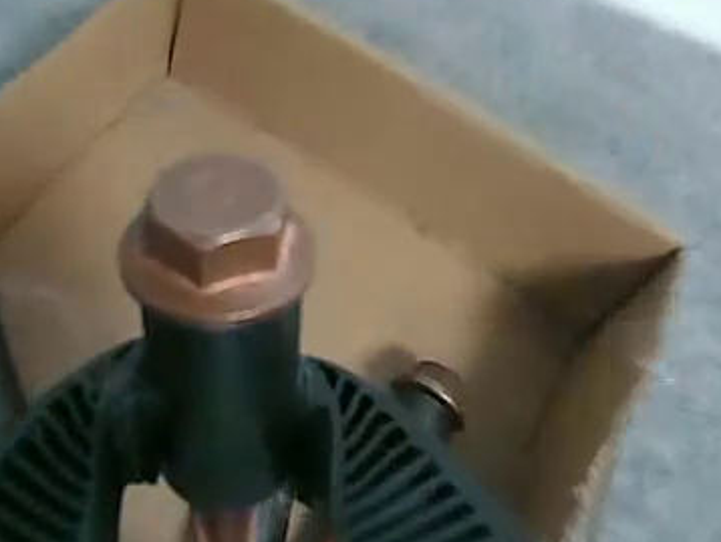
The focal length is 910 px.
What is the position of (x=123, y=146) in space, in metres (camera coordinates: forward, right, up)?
(0.268, -0.072, 0.038)

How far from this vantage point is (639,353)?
225 millimetres

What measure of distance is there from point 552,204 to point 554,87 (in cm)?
10.8

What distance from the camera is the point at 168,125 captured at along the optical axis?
0.276m

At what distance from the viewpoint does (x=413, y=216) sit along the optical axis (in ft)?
0.906

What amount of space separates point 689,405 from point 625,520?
44 mm

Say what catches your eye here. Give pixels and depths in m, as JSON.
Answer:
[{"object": "copper bolt", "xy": [216, 238], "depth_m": 0.088}]

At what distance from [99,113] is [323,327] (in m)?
0.089

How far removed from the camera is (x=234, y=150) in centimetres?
27.7

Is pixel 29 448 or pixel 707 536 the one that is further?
pixel 707 536

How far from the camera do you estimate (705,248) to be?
312 mm

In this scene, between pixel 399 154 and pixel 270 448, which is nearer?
pixel 270 448

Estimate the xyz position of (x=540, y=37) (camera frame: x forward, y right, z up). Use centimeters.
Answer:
(35.4, 7.0, 9.1)

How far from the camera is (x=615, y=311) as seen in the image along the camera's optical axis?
0.848 ft

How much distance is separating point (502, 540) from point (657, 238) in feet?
0.531

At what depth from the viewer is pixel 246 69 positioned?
0.265 meters

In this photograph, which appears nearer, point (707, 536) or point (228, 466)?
point (228, 466)

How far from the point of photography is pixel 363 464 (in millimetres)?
103
